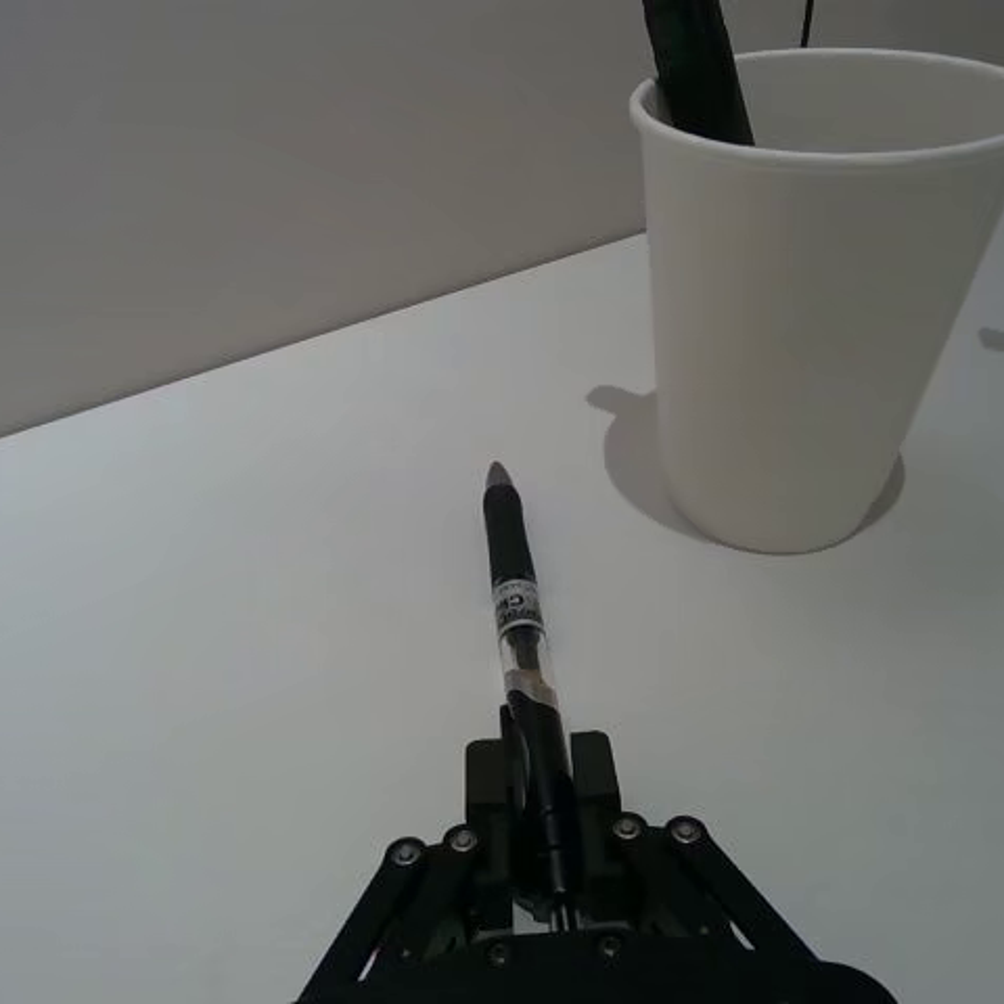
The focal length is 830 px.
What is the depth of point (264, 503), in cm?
26.7
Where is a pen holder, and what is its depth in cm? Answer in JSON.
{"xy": [806, 312], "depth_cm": 17.5}
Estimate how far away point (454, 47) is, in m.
0.310
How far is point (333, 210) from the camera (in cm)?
32.0
